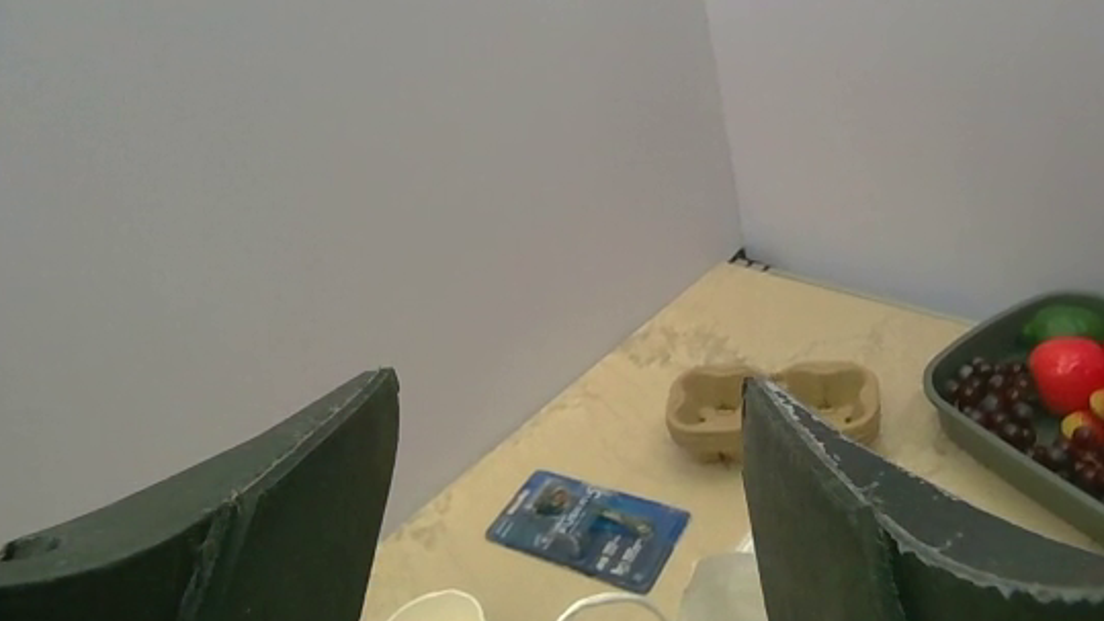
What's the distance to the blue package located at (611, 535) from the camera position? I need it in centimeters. 79.5 centimeters
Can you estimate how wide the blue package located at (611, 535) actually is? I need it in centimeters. 8.8 centimeters
